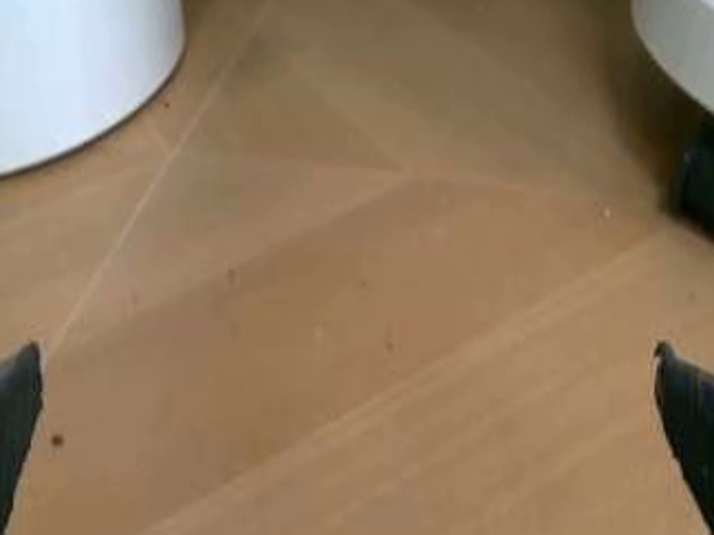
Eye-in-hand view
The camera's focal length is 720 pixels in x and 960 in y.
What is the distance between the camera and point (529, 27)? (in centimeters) About 71.8 centimeters
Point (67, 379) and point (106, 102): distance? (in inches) About 9.7 inches
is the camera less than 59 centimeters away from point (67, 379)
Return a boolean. True
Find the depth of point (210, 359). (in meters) About 0.442 meters
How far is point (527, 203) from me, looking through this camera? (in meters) About 0.535 meters
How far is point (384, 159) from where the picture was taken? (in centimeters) About 58.1 centimeters
